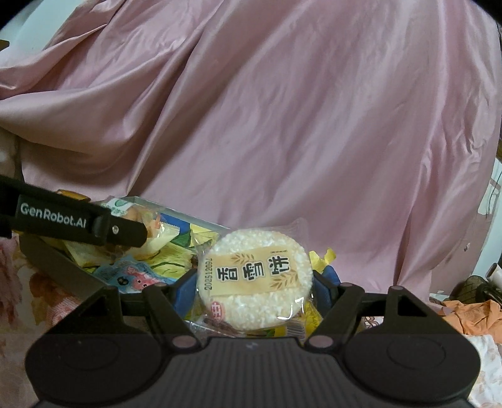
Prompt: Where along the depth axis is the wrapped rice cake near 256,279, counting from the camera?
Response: about 0.117 meters

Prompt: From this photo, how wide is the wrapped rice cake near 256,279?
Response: about 0.061 meters

